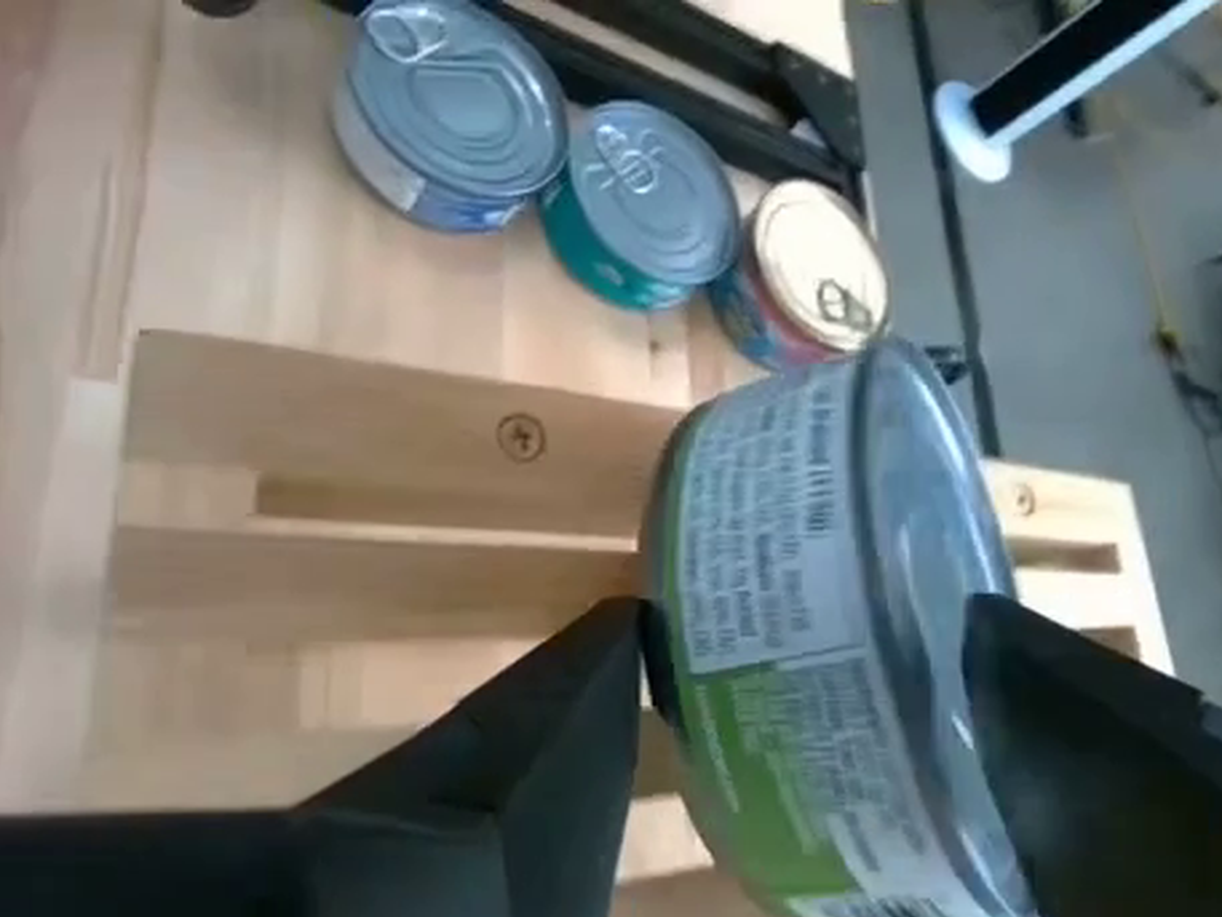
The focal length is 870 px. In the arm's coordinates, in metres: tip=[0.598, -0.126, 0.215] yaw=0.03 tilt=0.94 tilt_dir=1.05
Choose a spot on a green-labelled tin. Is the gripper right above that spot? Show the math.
Green-labelled tin: pixel (824, 642)
Where the gripper would land: (818, 630)
Offset right in the image ≈ -0.008 m
Offset up in the image ≈ -0.005 m
Image right, in the arm's axes = (cos(yaw), sin(yaw)) = (cos(0.03), sin(0.03)) = (1.000, 0.030)
Image up, in the arm's axes = (-sin(yaw), cos(yaw)) = (-0.030, 1.000)
Move = offset right × image right + offset up × image up = -0.008 × (1.000, 0.030) + (-0.005) × (-0.030, 1.000) = (-0.008, -0.005) m
Target = tip + move = (0.598, -0.126) + (-0.008, -0.005) = (0.590, -0.131) m
Distance to move = √((-0.008)² + (-0.005)²) = 0.009 m
Lined up (within 0.02 m)? 0.009 < 0.02, so yes
